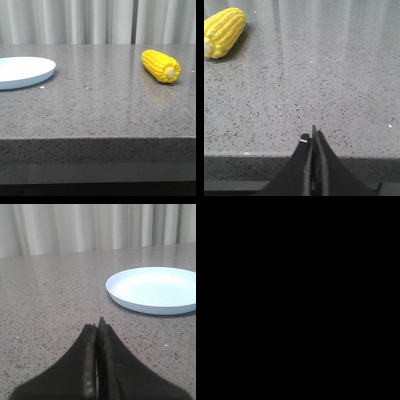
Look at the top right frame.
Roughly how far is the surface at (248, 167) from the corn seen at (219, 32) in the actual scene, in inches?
I'd say 7.8 inches.
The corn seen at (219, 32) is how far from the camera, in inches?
11.1 inches.
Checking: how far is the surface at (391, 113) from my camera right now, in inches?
Around 8.1 inches.
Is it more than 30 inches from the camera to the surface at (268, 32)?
No.
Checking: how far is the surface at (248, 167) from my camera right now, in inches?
It's about 6.8 inches away.
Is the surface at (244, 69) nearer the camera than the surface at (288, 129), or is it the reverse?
The surface at (288, 129) is closer to the camera.
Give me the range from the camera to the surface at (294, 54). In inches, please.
Roughly 12.6 inches.
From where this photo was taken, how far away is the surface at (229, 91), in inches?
The depth is 9.4 inches.
